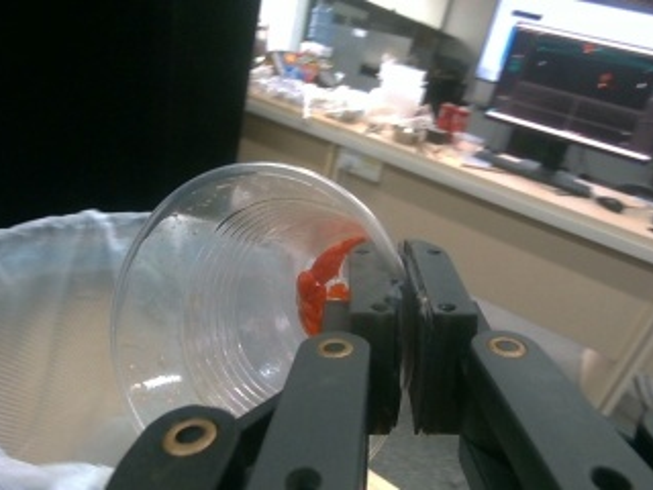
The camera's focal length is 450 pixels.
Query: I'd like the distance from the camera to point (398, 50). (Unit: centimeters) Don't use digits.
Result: Two hundred fifty-two centimetres.
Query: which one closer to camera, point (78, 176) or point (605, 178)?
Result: Point (78, 176).
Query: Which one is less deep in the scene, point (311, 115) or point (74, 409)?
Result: Point (74, 409).
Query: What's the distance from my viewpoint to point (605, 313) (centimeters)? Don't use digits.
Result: One hundred thirty-one centimetres.
